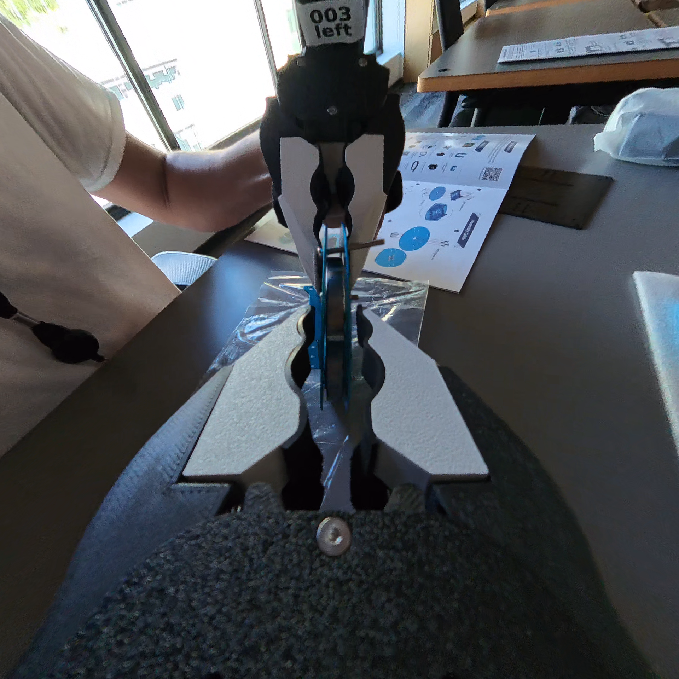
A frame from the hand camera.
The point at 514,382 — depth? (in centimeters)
20.9 cm
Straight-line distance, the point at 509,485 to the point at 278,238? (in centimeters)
37.8 cm
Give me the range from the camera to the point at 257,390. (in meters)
0.085 m
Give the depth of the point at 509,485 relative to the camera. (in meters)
0.061 m
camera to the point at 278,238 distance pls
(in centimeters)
38.0 cm
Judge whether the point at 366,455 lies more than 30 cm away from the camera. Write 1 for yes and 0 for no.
0
